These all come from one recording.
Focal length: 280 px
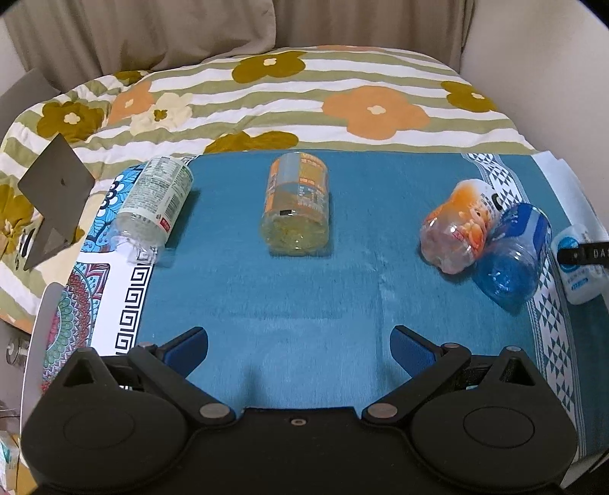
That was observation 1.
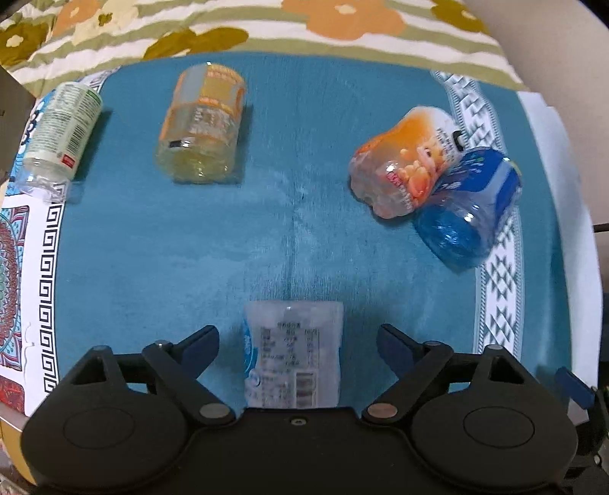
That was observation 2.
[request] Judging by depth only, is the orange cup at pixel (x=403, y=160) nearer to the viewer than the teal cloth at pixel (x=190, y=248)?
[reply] Yep.
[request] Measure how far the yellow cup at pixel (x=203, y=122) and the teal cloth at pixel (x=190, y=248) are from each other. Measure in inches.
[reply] About 3.7 in.
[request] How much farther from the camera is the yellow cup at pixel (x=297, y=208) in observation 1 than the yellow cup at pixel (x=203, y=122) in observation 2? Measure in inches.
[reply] 2.3 in.
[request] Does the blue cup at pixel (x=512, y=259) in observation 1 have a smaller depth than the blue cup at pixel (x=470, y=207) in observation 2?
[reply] Nope.
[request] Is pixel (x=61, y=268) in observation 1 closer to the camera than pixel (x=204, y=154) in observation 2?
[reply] Nope.
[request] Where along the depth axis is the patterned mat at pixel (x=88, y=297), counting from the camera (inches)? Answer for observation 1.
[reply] About 10.1 in.
